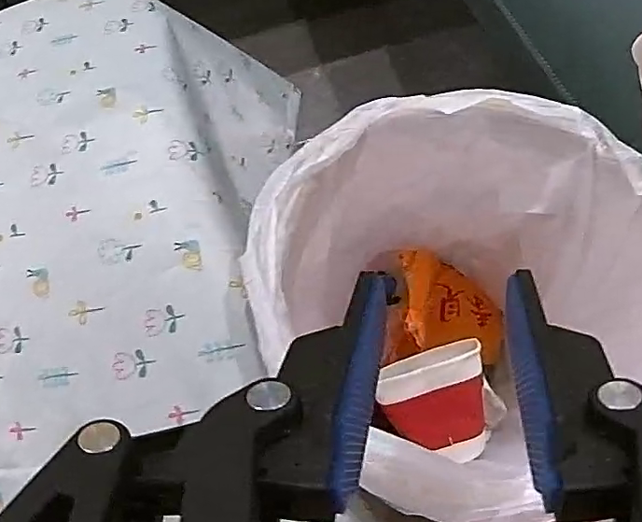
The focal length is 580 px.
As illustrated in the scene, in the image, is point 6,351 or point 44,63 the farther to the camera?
point 44,63

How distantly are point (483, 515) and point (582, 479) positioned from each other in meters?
0.191

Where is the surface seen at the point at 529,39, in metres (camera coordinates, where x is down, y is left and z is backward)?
(-0.245, -0.230, -0.576)

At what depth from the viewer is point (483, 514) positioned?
0.236 m

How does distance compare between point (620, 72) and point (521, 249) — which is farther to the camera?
point (620, 72)

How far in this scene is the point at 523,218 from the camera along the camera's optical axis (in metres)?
0.405

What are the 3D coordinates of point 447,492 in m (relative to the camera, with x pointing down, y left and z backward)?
(0.106, -0.051, -0.240)

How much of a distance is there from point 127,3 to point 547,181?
13.75 inches

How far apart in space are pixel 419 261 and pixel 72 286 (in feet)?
0.872

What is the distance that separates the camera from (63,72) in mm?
379

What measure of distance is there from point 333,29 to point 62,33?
26.60 inches

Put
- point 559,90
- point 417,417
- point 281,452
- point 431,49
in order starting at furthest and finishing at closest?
point 431,49
point 559,90
point 417,417
point 281,452

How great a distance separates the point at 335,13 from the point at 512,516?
956mm

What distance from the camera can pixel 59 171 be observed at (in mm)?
345

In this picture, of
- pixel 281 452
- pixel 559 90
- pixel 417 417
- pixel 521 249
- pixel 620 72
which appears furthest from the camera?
pixel 559 90

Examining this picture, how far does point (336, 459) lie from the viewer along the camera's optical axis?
8.1 cm

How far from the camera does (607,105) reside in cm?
50.3

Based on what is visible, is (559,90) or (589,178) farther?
(559,90)

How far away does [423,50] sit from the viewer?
96.2cm

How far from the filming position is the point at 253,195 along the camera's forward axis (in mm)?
484

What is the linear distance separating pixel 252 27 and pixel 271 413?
100.4 cm

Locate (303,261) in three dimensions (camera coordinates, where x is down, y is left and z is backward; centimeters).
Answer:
(0.0, 1.0, -32.6)

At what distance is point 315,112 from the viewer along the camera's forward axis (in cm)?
90.6
